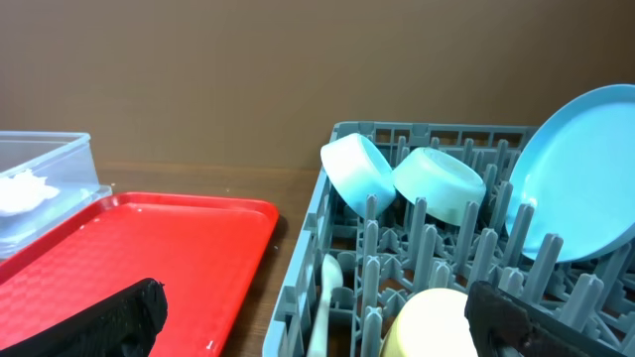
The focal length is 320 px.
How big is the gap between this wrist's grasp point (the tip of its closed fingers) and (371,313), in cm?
12.5

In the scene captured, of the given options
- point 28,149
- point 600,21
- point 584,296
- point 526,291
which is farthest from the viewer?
point 28,149

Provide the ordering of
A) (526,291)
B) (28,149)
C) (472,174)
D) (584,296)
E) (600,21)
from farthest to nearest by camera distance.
(28,149)
(600,21)
(472,174)
(526,291)
(584,296)

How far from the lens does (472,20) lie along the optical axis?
497 mm

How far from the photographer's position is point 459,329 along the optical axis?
0.177m

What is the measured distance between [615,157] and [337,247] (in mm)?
301

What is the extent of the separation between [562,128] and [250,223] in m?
0.409

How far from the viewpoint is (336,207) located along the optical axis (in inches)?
18.14

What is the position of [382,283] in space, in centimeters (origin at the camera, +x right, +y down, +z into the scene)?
(7.5, 11.5, 35.1)

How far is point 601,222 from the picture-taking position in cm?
29.1

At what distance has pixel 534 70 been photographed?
517 millimetres

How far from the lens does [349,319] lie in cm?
29.9

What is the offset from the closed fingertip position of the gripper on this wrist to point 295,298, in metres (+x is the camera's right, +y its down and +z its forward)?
(-0.013, 0.049, 0.126)

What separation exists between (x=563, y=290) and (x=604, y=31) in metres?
0.426

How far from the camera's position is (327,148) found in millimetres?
406

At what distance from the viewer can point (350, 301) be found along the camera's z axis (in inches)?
12.18

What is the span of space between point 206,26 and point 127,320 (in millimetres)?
574

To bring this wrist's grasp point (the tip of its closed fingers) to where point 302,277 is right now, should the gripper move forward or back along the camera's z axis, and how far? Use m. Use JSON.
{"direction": "forward", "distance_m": 0.148}

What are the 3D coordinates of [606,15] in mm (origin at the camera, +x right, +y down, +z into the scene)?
(433, -241, 474)

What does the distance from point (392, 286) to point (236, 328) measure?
0.166 m

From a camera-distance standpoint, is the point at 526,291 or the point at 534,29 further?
the point at 534,29

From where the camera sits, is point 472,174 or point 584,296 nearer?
point 584,296

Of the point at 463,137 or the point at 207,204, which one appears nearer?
the point at 207,204

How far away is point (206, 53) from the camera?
57.0 centimetres

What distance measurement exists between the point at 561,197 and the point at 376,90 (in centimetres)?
32.0

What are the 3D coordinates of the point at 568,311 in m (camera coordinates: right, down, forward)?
(0.199, 0.105, 0.249)

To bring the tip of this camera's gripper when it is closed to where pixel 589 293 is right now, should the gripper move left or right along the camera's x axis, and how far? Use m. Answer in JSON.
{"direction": "right", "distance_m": 0.200}
